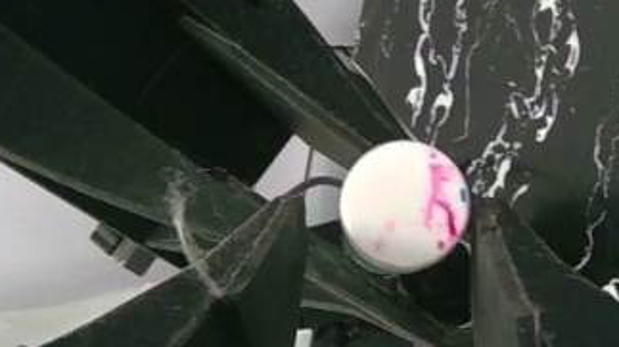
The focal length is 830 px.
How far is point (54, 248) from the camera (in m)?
0.760
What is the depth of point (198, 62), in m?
0.196
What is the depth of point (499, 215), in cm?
12.7
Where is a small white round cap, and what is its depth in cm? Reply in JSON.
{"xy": [405, 192], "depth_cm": 13.5}
